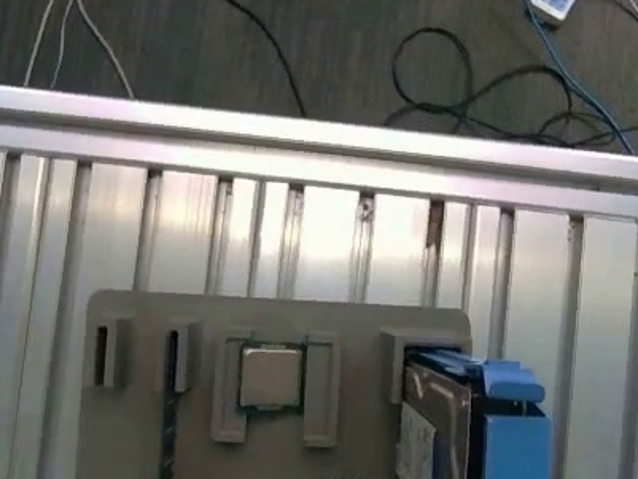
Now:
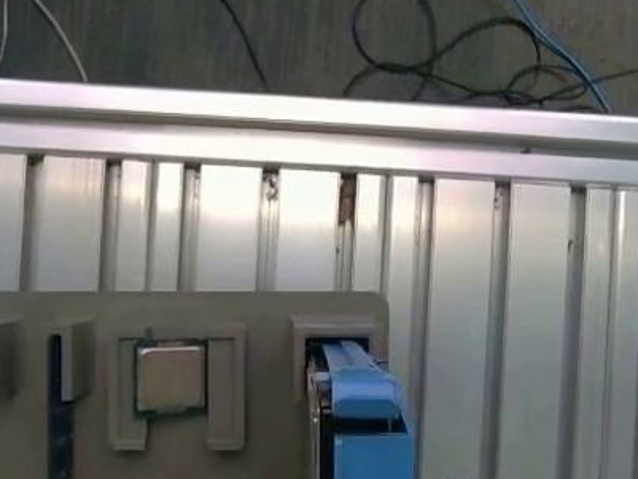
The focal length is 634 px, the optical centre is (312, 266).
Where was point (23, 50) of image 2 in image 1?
[76, 73]
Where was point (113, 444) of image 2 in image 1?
[216, 436]
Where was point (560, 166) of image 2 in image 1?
[628, 204]
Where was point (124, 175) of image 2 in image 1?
[235, 192]
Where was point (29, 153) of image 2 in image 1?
[148, 167]
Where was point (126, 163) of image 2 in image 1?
[237, 180]
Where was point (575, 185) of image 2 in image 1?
out of view
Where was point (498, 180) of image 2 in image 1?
[572, 214]
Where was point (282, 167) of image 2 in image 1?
[377, 192]
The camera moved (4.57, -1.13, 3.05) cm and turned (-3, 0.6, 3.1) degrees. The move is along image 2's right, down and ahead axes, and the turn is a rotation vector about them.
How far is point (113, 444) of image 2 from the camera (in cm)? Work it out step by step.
In image 1: (216, 436)
Lens distortion: small
Without the rotation = (216, 436) rotated by (3, -0.6, -3.1) degrees = (219, 406)
Parallax in x = 219 - 113 = 106 px
Pixels from centre = 219 - 312 = -93 px
Depth = (focal length * move right - pixels from centre * move ahead) / parallax = (634 * 4.57 - (-93) * 3.05) / 106 = (2897.38 - (-283.65)) / 106 = 3181.03 / 106 = 30.0 cm
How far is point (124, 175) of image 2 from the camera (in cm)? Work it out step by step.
In image 1: (235, 192)
Lens distortion: small
Without the rotation = (235, 192) rotated by (3, -0.6, -3.1) degrees = (223, 163)
Parallax in x = 223 - 124 = 99 px
Pixels from centre = 223 - 312 = -89 px
Depth = (focal length * move right - pixels from centre * move ahead) / parallax = (634 * 4.57 - (-89) * 3.05) / 99 = (2897.38 - (-271.45)) / 99 = 3168.83 / 99 = 32.0 cm
